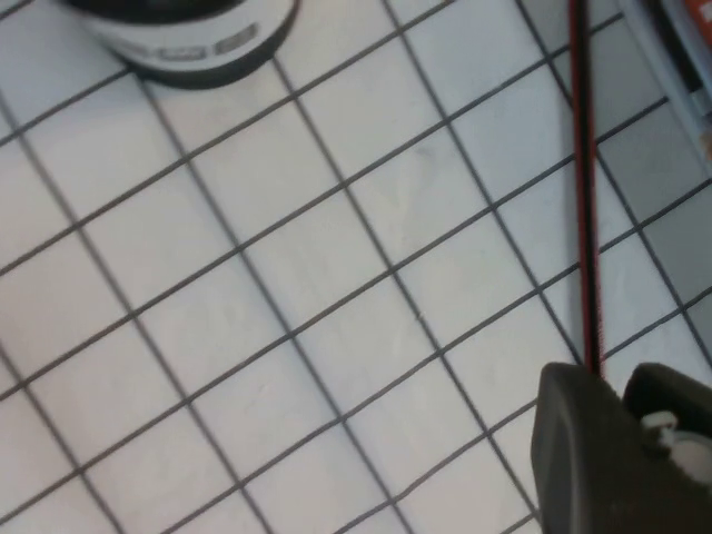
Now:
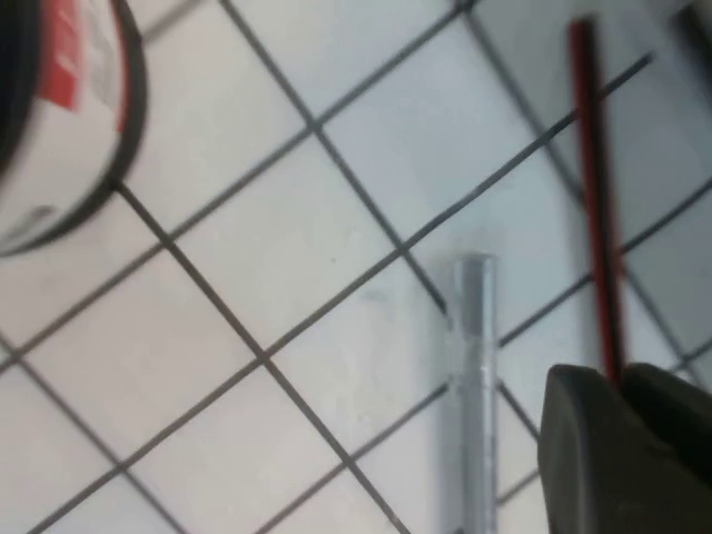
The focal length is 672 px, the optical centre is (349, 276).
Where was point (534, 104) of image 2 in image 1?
[545, 32]
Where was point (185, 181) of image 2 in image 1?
[310, 56]
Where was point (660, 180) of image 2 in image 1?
[627, 95]
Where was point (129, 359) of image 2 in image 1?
[257, 173]
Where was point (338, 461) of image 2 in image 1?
[385, 268]
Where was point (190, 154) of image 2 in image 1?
[316, 38]
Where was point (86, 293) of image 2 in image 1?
[237, 123]
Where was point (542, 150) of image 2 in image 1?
[548, 64]
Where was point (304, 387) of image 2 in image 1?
[369, 210]
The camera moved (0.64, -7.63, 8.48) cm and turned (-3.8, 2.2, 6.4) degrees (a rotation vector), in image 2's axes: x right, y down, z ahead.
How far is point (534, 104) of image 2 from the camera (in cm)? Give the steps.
Match in image 1: (545, 32)
Lens distortion: small
Without the rotation = (545, 32) rotated by (3.8, -2.2, -6.4) degrees = (491, -37)
Disparity in y = -37 − 104 = -141 px
Pixels from centre = -37 − 276 = -313 px
Depth = (focal length × move down − pixels from centre × move ahead) / disparity = (672 × (-7.63) − (-313) × 8.48) / (-141) = (-5127.36 − (-2654.24)) / (-141) = -2473.12 / (-141) = 17.5 cm
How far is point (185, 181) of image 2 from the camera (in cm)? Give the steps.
Match in image 1: (310, 56)
Lens distortion: small
Without the rotation = (310, 56) rotated by (3.8, -2.2, -6.4) degrees = (255, 12)
Disparity in y = 12 − 181 = -169 px
Pixels from centre = 12 − 276 = -264 px
Depth = (focal length × move down − pixels from centre × move ahead) / disparity = (672 × (-7.63) − (-264) × 8.48) / (-169) = (-5127.36 − (-2238.72)) / (-169) = -2888.64 / (-169) = 17.1 cm
